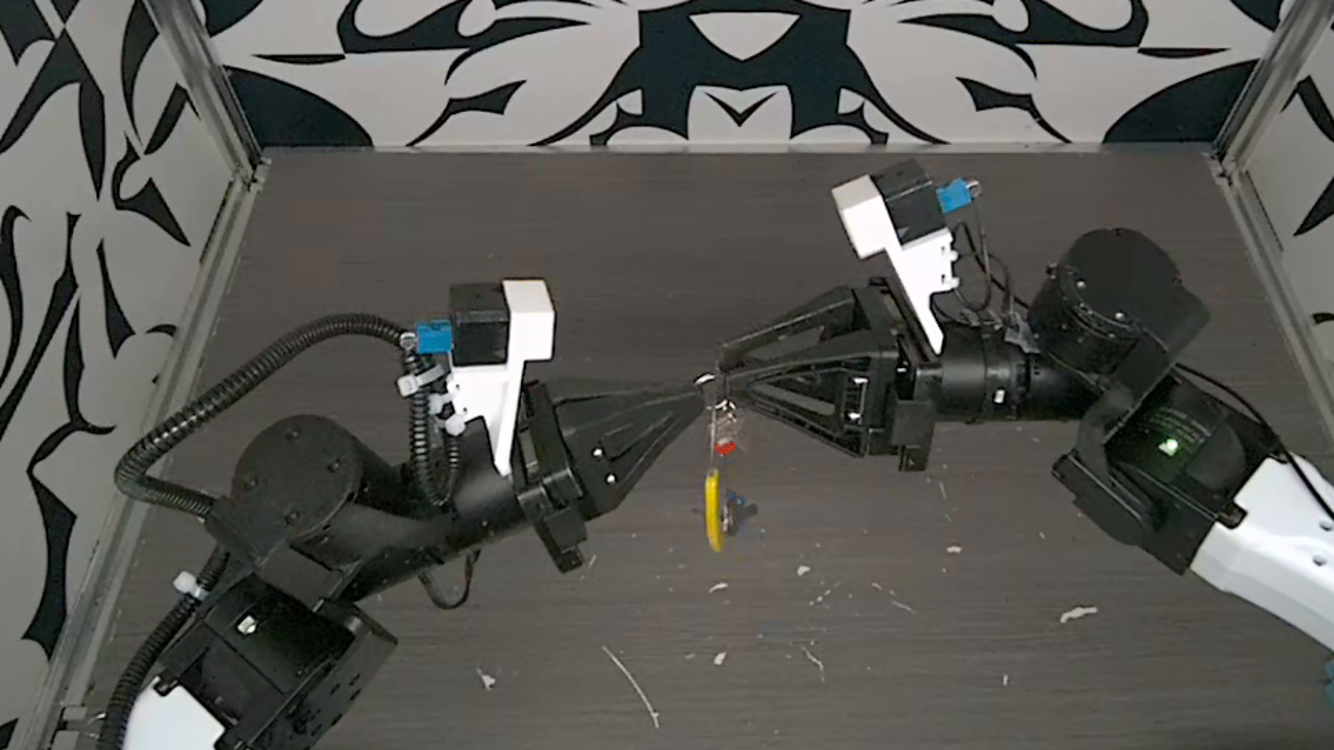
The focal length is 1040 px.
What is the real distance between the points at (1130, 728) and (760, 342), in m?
0.530
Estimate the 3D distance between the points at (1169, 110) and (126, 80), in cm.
114.1
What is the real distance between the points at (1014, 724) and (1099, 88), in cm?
71.5
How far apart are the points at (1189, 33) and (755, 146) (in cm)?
50.0
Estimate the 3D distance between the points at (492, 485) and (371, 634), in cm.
8.9
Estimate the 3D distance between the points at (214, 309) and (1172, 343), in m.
0.982
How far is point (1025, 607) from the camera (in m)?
0.889
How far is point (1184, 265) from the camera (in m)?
0.496
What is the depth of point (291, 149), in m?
1.264
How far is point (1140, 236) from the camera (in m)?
0.501
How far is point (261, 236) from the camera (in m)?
1.198
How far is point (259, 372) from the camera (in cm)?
41.3
